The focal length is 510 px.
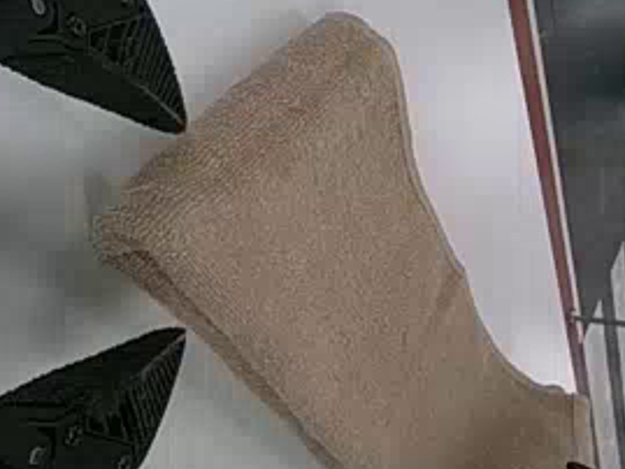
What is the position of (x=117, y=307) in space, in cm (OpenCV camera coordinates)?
(-7.6, 2.9, 20.9)

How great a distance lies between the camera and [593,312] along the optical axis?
3.63 meters

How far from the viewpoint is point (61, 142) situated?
0.19 meters

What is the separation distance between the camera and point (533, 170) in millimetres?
521

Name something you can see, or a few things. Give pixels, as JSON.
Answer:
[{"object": "towel", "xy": [298, 219]}]

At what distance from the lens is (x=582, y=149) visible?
338.5 centimetres

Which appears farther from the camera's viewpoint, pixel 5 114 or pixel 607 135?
pixel 607 135

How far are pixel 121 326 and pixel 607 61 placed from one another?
4734mm

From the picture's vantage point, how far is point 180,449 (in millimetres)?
229

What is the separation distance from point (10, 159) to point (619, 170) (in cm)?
501.1

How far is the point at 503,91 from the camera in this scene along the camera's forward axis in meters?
0.46

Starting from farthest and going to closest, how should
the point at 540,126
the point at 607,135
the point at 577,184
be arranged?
the point at 607,135, the point at 577,184, the point at 540,126

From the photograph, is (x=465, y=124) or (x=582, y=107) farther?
(x=582, y=107)

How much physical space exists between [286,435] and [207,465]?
5.0 centimetres

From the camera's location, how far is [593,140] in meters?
3.62

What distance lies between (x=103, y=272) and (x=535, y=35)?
306.6 centimetres

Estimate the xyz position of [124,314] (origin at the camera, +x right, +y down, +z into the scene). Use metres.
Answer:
(-0.074, 0.032, 0.211)

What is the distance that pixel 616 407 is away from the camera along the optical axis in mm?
4207
